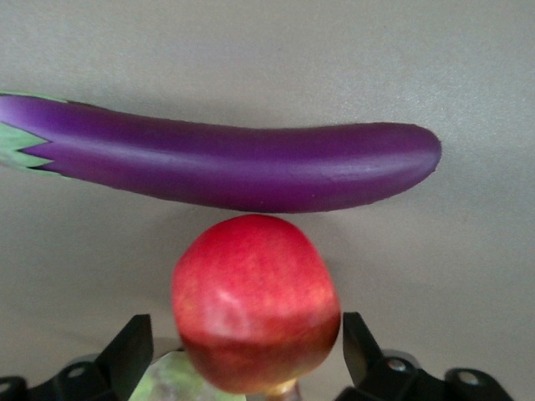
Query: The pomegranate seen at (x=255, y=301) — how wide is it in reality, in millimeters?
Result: My estimate is 68 millimeters.
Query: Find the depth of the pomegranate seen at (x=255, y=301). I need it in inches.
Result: About 4.9 inches from the camera.
